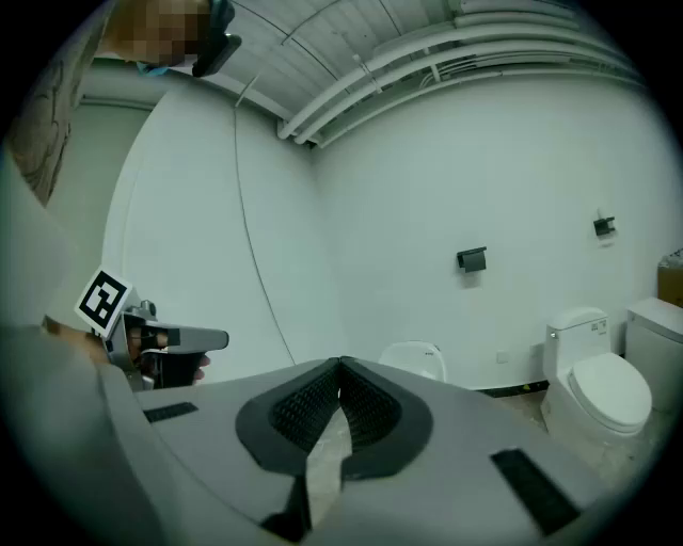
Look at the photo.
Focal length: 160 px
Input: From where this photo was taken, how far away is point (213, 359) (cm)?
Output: 63 cm
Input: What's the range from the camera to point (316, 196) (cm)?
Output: 154 cm
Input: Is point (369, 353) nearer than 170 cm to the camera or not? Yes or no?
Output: yes
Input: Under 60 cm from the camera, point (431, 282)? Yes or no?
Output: no
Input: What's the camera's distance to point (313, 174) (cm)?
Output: 157 cm
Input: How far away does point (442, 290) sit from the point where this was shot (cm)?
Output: 100 cm
